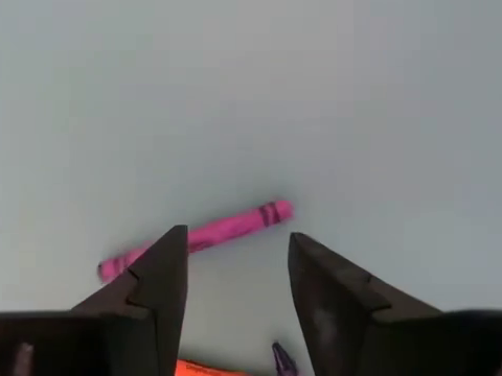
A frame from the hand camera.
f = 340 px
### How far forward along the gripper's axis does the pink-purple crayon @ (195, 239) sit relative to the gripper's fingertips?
14 mm

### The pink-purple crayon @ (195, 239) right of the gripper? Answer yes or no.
No

